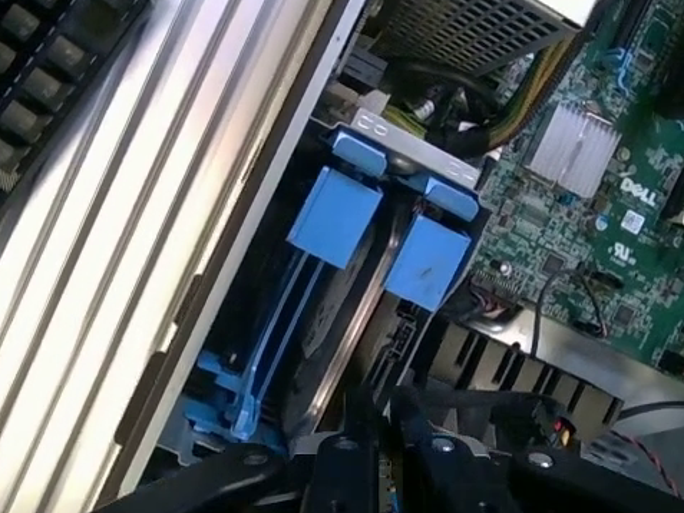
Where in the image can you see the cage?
[218, 404]

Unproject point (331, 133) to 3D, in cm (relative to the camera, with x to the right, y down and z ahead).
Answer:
(-0.3, -3.8, 17.5)

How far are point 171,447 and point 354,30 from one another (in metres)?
0.146

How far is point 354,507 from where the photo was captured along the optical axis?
86mm

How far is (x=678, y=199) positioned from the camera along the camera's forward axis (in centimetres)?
33.8

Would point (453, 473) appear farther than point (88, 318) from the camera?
No

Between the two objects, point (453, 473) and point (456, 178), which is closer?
point (453, 473)

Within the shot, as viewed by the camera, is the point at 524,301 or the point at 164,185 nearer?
the point at 164,185

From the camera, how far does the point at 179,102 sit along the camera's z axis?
31.5 cm

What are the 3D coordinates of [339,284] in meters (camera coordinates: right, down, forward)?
(-0.001, 0.010, 0.208)

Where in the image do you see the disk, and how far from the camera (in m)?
(354,327), 0.189 m

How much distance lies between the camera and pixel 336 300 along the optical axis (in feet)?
0.673

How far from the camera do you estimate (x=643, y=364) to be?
37.2 cm

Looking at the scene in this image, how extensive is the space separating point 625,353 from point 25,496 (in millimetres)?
374

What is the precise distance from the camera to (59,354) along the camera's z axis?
1.068 feet

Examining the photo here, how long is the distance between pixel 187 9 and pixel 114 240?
137mm

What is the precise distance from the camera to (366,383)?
0.188 m

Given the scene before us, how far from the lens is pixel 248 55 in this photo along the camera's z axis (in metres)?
0.317

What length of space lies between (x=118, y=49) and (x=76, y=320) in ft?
0.504
